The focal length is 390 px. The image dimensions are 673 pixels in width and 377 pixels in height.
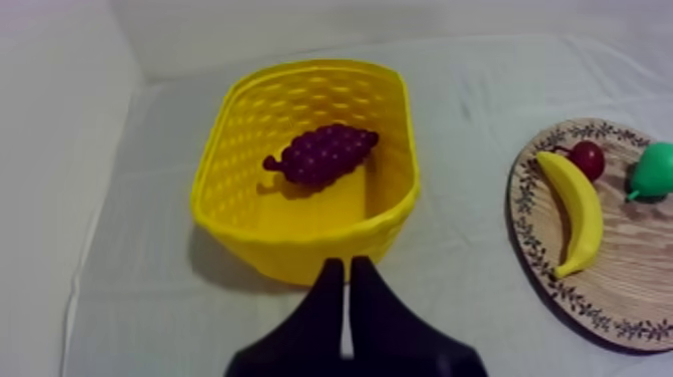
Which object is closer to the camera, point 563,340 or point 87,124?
point 563,340

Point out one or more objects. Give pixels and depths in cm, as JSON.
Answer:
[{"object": "round wooden board", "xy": [621, 267], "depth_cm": 33.0}, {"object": "banana", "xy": [576, 206], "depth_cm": 35.8}, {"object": "pear", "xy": [657, 170], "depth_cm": 34.3}, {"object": "small red fruit", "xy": [588, 158], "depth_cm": 37.7}, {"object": "yellow basket", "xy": [309, 241], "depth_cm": 27.3}]

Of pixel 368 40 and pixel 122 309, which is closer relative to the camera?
pixel 122 309

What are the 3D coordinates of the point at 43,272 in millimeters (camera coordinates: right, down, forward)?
(-348, 96, 356)

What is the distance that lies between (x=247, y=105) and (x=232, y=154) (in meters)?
0.067

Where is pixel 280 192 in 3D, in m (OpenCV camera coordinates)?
(-0.064, 0.001, 0.447)

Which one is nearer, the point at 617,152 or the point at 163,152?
the point at 617,152

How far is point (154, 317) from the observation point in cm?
36.7

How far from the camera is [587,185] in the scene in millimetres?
358

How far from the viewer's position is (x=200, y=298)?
0.377m

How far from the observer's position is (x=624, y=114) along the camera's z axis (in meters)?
0.469

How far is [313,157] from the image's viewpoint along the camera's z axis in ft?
1.336

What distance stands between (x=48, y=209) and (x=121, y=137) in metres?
0.209

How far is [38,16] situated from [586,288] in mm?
722

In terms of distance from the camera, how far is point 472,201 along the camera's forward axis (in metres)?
0.414

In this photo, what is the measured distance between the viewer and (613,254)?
13.46 inches

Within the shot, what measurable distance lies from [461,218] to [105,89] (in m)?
0.555

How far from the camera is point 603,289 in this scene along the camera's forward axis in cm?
31.9
